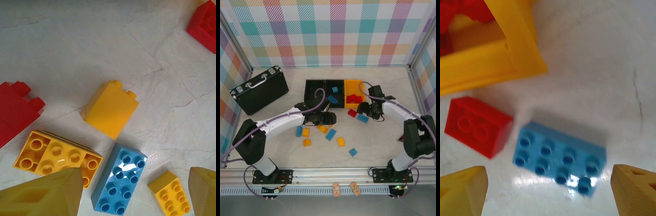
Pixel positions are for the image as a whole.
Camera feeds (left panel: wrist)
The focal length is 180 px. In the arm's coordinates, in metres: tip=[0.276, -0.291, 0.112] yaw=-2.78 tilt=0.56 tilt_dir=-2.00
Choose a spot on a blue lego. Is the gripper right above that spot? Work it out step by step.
Blue lego: at (120, 184)
Going straight down, the gripper lands at: (97, 139)
Gap right in the picture ≈ 0.017 m
Gap up in the picture ≈ -0.042 m
Picture right, in the arm's axes = (cos(yaw), sin(yaw)) = (cos(-2.78), sin(-2.78)) = (-0.935, -0.354)
Picture up, in the arm's axes = (-sin(yaw), cos(yaw)) = (0.354, -0.935)
Move = gap right · picture right + gap up · picture up = 0.017 · (-0.935, -0.354) + (-0.042) · (0.354, -0.935) = (-0.031, 0.033) m
New position = tip + move = (0.276, -0.291) + (-0.031, 0.033) = (0.245, -0.258) m
Length of the move = √((-0.031)² + 0.033²) = 0.045 m
Lined up (within 0.02 m)? 0.045 ≥ 0.02, so no
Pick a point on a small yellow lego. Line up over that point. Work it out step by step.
Small yellow lego: at (170, 194)
Going straight down, the gripper lands at: (97, 139)
Gap right in the picture ≈ 0.075 m
Gap up in the picture ≈ -0.066 m
Picture right, in the arm's axes = (cos(yaw), sin(yaw)) = (cos(-2.78), sin(-2.78)) = (-0.935, -0.354)
Picture up, in the arm's axes = (-sin(yaw), cos(yaw)) = (0.354, -0.935)
Move = gap right · picture right + gap up · picture up = 0.075 · (-0.935, -0.354) + (-0.066) · (0.354, -0.935) = (-0.093, 0.035) m
New position = tip + move = (0.276, -0.291) + (-0.093, 0.035) = (0.183, -0.256) m
Length of the move = √((-0.093)² + 0.035²) = 0.099 m
Lined up before the move (within 0.02 m)? 0.099 ≥ 0.02, so no
